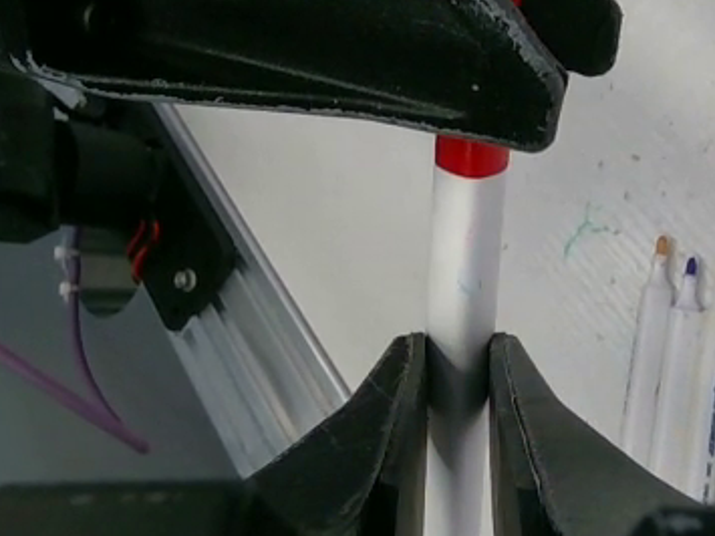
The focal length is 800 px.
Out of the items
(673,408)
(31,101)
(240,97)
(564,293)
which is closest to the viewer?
(240,97)

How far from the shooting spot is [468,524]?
0.506 feet

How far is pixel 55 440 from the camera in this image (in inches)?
23.72

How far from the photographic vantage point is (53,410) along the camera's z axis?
609 mm

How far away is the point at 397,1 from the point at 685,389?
23.9 cm

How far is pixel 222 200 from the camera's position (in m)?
0.49

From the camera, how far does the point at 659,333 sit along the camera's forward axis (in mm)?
305

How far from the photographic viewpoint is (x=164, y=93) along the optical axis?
12.7cm

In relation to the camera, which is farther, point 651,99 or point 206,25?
point 651,99

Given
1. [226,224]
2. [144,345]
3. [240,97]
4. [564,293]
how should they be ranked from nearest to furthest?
[240,97], [564,293], [226,224], [144,345]

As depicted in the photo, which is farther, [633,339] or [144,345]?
[144,345]

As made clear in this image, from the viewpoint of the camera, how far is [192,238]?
19.44 inches

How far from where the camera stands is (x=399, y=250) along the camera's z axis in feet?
1.31

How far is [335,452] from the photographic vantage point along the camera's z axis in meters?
0.10

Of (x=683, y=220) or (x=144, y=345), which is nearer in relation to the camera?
(x=683, y=220)

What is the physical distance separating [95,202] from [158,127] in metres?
0.07

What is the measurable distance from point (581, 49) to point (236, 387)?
0.37 metres

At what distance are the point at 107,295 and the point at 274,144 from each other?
0.17 m

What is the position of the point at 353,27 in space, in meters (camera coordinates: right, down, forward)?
(-0.001, -0.035, 0.114)

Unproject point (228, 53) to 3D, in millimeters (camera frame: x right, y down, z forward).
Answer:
(-20, -34, 126)

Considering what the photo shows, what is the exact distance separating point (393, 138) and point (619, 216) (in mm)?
132

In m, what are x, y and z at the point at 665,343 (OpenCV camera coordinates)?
(0.122, 0.030, 0.303)

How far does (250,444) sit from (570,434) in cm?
38.9
